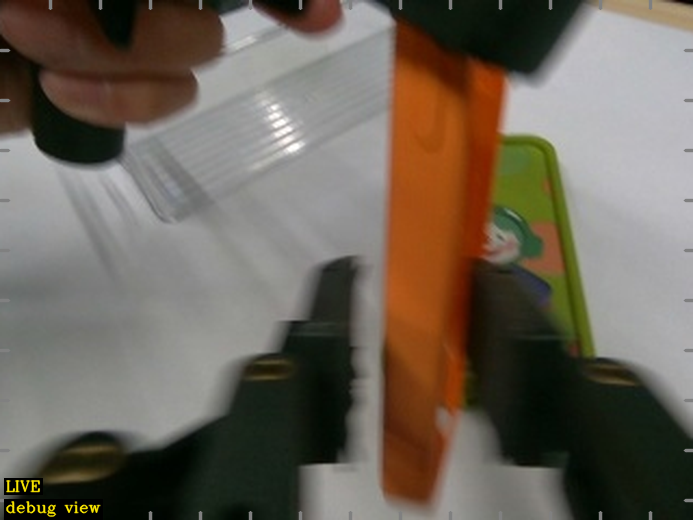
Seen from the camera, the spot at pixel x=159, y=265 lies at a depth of 9.5 inches.
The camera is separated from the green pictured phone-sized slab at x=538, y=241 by 7.8 inches.
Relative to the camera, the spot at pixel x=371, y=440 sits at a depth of 6.5 inches.
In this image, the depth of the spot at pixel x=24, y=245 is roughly 10.6 inches.
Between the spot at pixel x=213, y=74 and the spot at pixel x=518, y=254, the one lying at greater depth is the spot at pixel x=213, y=74.
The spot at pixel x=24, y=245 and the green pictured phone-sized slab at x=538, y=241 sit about 10.7 inches from each other.
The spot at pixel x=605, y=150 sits 9.7 inches from the camera.
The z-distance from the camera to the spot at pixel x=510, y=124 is 10.9 inches.
